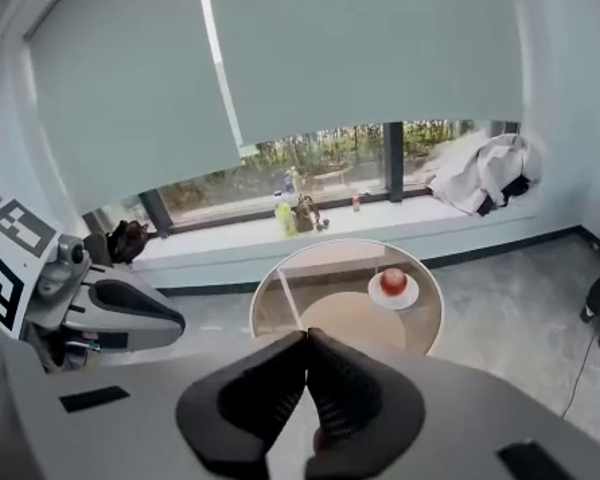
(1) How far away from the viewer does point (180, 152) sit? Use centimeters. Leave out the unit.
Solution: 114.1
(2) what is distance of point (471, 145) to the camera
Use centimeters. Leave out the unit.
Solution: 116.0
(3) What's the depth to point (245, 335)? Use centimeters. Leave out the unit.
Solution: 122.6
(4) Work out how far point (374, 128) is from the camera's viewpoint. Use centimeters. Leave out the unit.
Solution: 119.0
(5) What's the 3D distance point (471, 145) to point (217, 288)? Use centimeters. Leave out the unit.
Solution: 222.4
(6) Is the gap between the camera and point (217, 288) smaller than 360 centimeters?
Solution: yes
